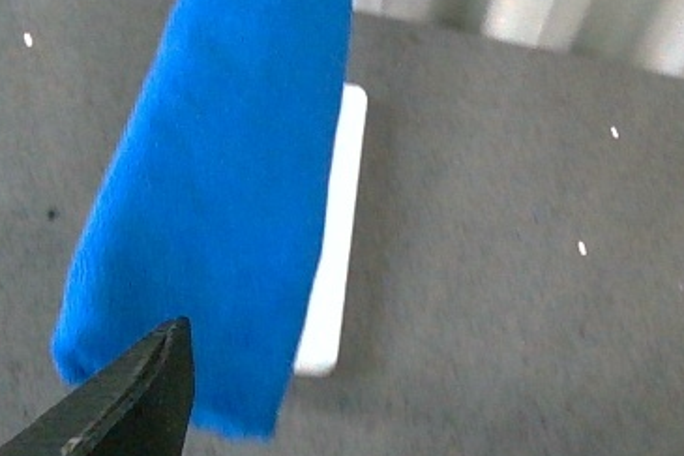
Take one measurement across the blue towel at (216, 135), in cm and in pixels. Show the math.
Physical span ≈ 8.7 cm
Endpoints: (134, 109), (329, 172)
Span in the image = √((329 - 134)² + (172 - 109)²) = 205 px
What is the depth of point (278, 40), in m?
0.361
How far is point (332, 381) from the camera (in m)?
0.427
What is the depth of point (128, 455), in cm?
8.1
